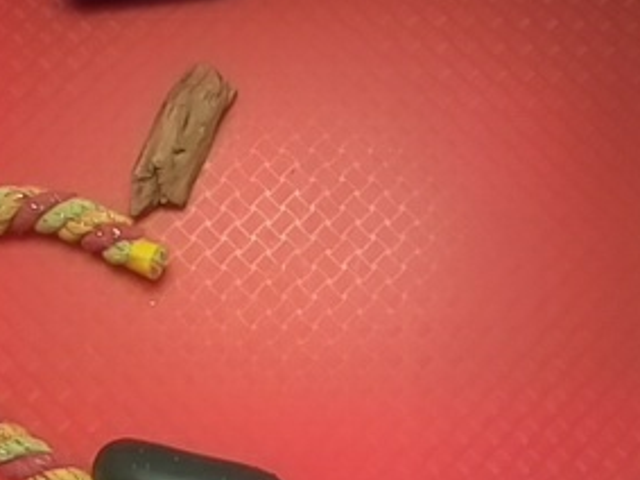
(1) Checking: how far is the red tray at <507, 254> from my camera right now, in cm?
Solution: About 31 centimetres from the camera.
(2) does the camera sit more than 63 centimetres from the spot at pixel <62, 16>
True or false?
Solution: false
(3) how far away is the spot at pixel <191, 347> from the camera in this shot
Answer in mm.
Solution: Somewhere near 284 millimetres.
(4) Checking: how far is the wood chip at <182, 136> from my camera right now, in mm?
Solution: Estimated at 295 millimetres.
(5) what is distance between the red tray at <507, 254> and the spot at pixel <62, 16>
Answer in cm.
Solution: approx 21 centimetres
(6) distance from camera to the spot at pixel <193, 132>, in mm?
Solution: 296 millimetres, roughly.
